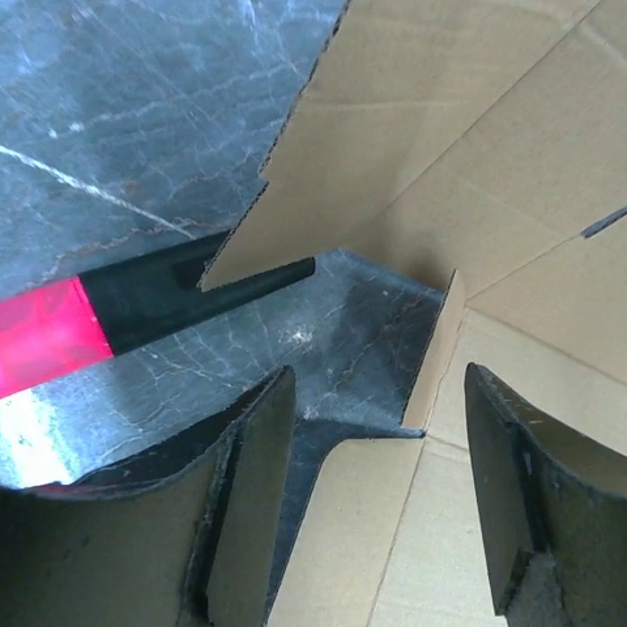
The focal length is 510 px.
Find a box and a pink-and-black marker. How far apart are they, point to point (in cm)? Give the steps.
Box: pixel (463, 133), depth: about 14.2 cm
Pink-and-black marker: pixel (25, 340), depth: about 14.2 cm
Gap in the image plane: about 13.6 cm
Depth gap = 14.2 - 14.2 = 0.0 cm
Straight-line distance = sqrt(gap in the image plane^2 + depth gap^2) = sqrt(13.6^2 + 0.0^2) = 13.6 cm
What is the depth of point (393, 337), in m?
0.212
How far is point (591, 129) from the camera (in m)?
0.138
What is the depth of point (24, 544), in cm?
4.4
